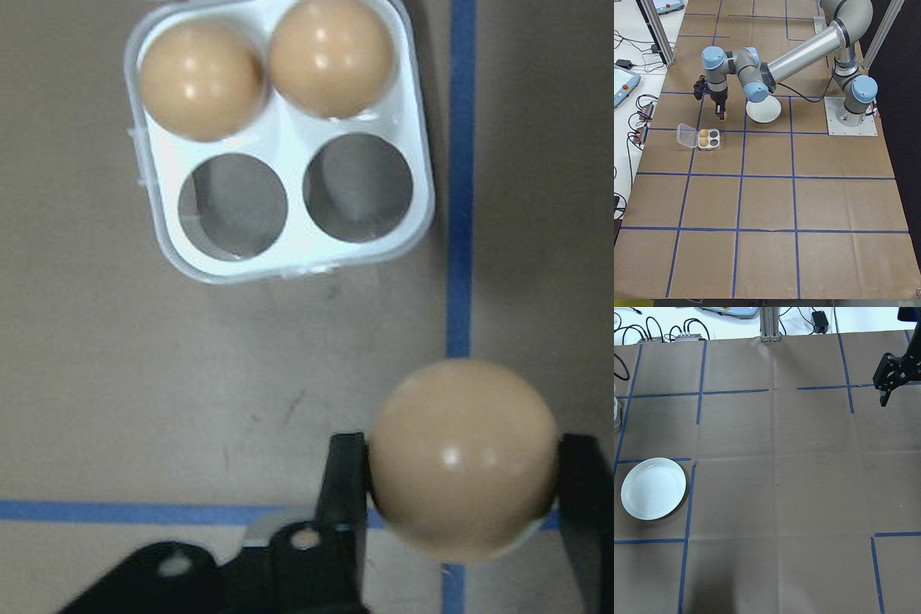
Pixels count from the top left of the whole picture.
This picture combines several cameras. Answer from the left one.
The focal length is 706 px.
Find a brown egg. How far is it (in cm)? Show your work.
Position in the image: (465, 455)
Edge pixels: (452, 561), (470, 360)
Size in pixels = sqrt((470 - 452)^2 + (561 - 360)^2) = 202 px
Real size: about 3.9 cm
Depth = focal length * real size / size in pixels = 706 * 3.9 / 202 = 13.6 cm
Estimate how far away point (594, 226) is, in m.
0.280
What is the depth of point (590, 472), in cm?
13.2
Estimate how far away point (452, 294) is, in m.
0.288
